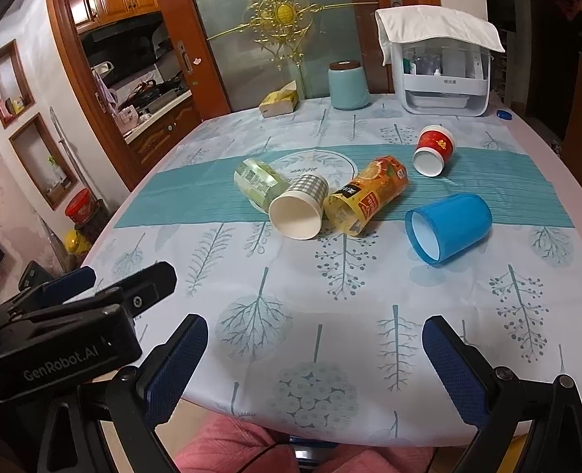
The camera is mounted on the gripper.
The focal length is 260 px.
Need depth of the green cup near (258, 183) from the camera. [mm]
=> around 410 mm
the camera and the blue plastic cup near (449, 227) less than 100 mm apart? Reply YES or NO.
=> NO
Distance of the orange printed cup near (367, 195) from the lens? [mm]
=> around 330 mm
In this image, is the checked paper cup near (300, 206) over 800 mm away from the camera? Reply YES or NO.
=> NO
Determine the additional camera distance of pixel (295, 87) over pixel (319, 337). [mm]
=> around 501 mm
